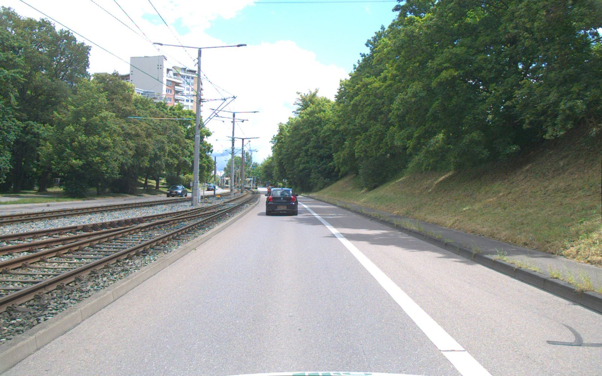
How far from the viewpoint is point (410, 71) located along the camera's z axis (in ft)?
85.4

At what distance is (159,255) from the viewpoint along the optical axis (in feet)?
34.4

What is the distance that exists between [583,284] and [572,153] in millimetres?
14100

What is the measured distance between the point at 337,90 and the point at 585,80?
194ft

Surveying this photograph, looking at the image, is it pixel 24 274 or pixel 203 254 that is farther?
pixel 203 254

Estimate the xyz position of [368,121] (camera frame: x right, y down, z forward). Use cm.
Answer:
(568, -556, 4619)

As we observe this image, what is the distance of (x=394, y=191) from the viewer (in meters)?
35.7

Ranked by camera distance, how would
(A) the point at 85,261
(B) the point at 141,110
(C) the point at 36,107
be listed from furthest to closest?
(B) the point at 141,110
(C) the point at 36,107
(A) the point at 85,261

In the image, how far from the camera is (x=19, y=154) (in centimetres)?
5208

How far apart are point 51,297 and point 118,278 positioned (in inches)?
39.7

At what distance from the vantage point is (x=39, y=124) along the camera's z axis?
4798 cm

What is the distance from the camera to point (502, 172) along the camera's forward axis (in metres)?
23.0

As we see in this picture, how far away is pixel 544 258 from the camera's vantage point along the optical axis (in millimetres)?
9864

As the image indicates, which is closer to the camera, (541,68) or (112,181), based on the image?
(541,68)

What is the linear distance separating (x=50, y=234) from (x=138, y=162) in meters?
39.7

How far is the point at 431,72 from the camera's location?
86.1 feet

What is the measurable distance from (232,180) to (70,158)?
27094 millimetres

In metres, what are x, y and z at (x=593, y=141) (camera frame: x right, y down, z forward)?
(10.92, -1.57, 19.20)

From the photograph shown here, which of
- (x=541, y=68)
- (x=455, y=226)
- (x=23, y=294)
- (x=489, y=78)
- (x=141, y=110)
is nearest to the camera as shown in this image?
(x=23, y=294)

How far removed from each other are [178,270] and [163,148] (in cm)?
5346

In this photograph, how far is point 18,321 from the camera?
5778mm

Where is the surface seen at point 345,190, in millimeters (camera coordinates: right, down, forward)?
(4764, 701, 61183)

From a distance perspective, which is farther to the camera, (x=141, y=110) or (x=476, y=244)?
(x=141, y=110)
